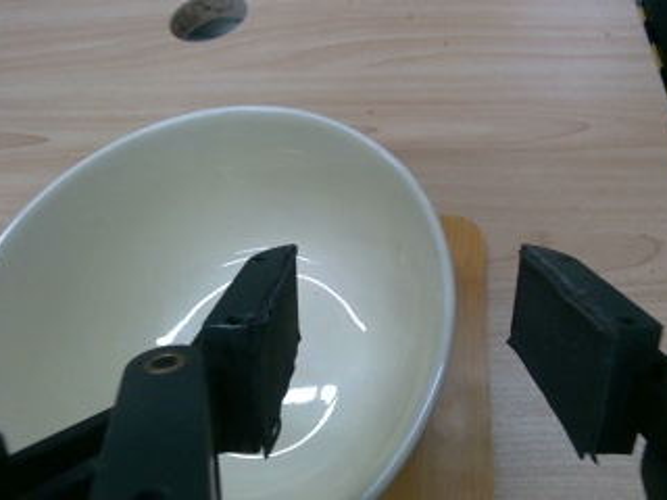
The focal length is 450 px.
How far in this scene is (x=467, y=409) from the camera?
147mm

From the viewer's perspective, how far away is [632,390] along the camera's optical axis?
66 mm

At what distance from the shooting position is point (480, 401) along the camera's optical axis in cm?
14.7

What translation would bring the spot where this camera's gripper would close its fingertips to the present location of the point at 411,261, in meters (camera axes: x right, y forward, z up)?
(0.004, 0.011, 0.003)

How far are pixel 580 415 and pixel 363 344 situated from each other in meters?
0.086

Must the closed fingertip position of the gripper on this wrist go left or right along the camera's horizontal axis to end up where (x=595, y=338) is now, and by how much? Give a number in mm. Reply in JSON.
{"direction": "right", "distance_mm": 24}

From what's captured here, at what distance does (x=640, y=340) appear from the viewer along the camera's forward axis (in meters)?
0.064

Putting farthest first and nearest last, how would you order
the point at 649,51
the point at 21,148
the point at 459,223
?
the point at 21,148
the point at 649,51
the point at 459,223

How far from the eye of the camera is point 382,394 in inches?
5.54

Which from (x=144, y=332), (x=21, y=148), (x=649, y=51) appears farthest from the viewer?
(x=21, y=148)

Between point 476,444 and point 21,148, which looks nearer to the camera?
point 476,444

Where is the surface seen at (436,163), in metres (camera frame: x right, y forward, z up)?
(0.047, 0.202, 0.039)

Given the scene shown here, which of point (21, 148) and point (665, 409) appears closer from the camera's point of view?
point (665, 409)

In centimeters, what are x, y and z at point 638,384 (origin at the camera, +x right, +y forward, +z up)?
(4.7, 6.5, -2.1)

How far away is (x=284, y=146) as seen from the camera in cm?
14.0

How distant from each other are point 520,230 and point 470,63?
10.4 cm

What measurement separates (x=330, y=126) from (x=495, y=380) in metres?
0.101

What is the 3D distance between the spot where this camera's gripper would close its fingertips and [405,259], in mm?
15

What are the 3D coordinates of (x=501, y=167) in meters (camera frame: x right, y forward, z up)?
(0.074, 0.195, 0.036)

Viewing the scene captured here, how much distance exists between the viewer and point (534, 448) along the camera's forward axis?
0.457 feet

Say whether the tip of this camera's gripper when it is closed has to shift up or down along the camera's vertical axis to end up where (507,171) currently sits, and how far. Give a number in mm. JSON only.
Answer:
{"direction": "up", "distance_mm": 41}

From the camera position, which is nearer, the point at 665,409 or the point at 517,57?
the point at 665,409

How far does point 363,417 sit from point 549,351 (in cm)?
7.5

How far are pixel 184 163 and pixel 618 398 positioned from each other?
5.12 inches

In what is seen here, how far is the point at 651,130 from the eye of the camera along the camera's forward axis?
0.193 m

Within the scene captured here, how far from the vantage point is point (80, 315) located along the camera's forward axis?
5.53 inches

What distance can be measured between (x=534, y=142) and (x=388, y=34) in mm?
108
